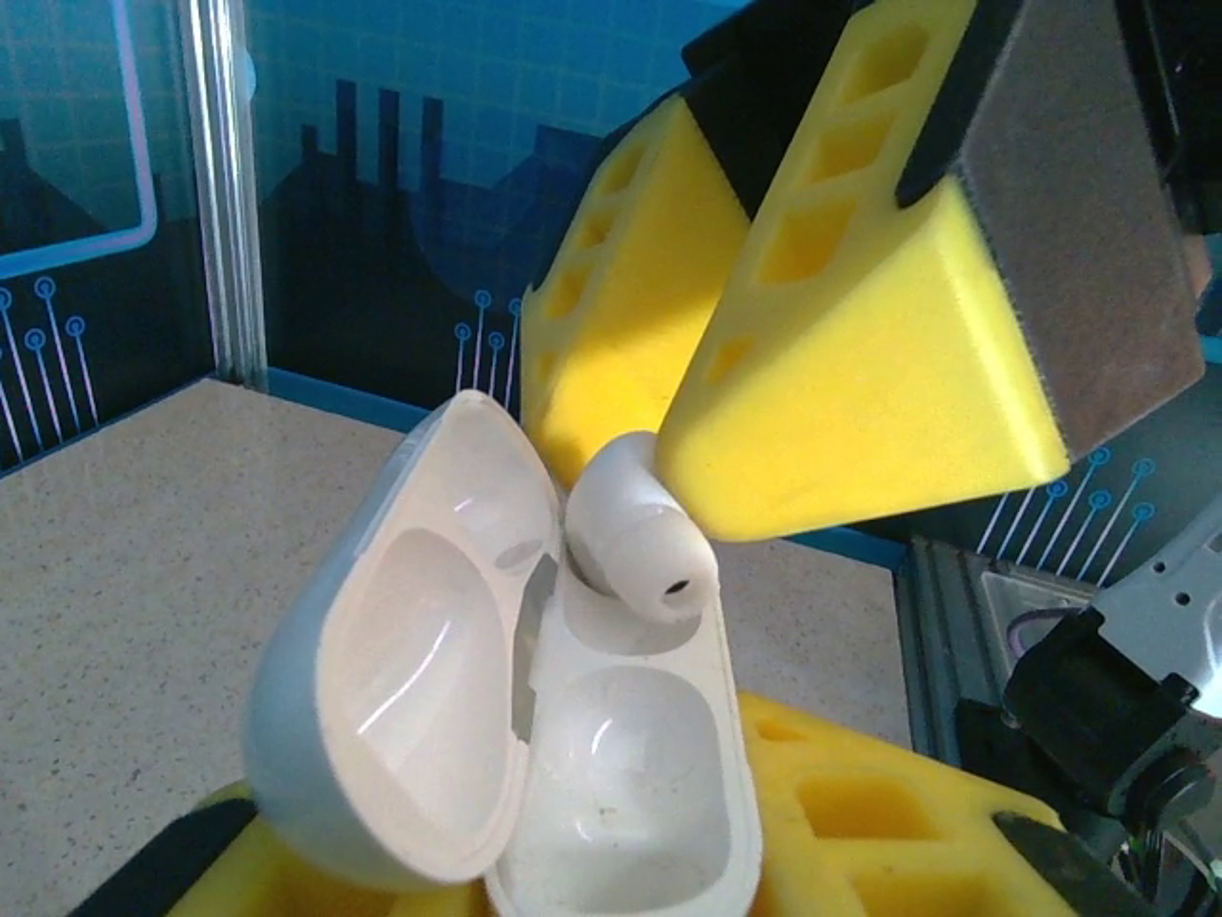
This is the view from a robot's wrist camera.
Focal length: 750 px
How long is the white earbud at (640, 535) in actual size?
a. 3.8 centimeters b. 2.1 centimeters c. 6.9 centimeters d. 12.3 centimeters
b
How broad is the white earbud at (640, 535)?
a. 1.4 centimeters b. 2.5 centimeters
a
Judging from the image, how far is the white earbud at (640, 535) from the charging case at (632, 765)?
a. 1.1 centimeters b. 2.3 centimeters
b
